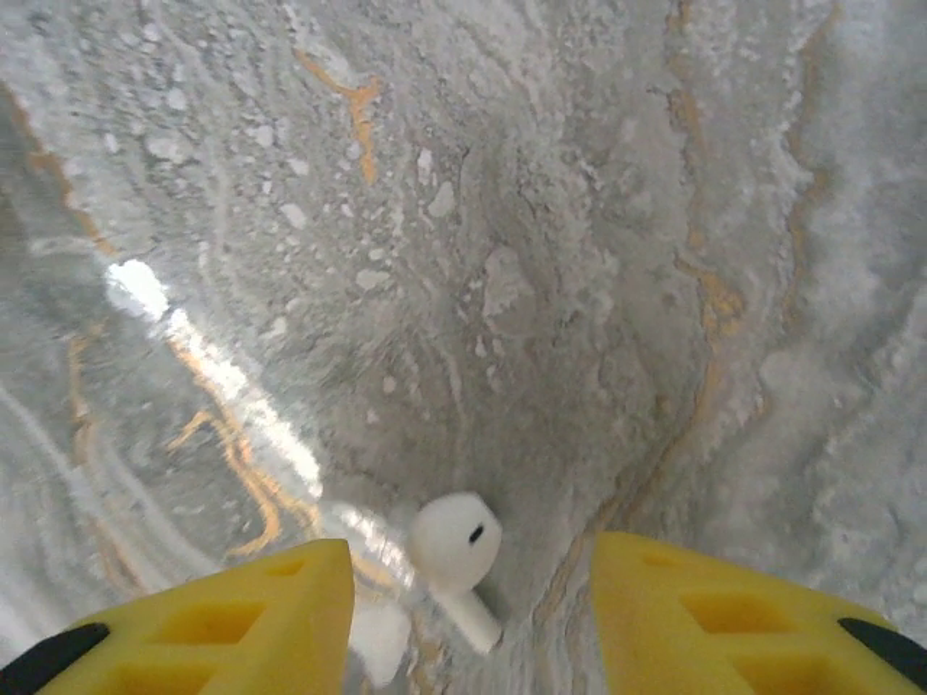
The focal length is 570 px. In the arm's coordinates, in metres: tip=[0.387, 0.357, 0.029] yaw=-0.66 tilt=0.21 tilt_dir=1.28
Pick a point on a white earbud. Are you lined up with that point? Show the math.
White earbud: pixel (455, 535)
Going straight down, the gripper lands at: (473, 544)
Error right in the picture: about -0.003 m
Error up in the picture: about 0.002 m
Picture right, in the arm's axes = (cos(yaw), sin(yaw)) = (cos(-0.66), sin(-0.66)) = (0.790, -0.613)
Picture up, in the arm's axes = (-sin(yaw), cos(yaw)) = (0.613, 0.790)
Move = error right * picture right + error up * picture up = -0.003 * (0.790, -0.613) + 0.002 * (0.613, 0.790) = (-0.001, 0.003) m
Goal = tip + move = (0.387, 0.357) + (-0.001, 0.003) = (0.386, 0.360) m
Length of the move = sqrt((-0.001)^2 + 0.003^2) = 0.003 m
Lined up (within 0.02 m)? 0.003 < 0.02, so yes
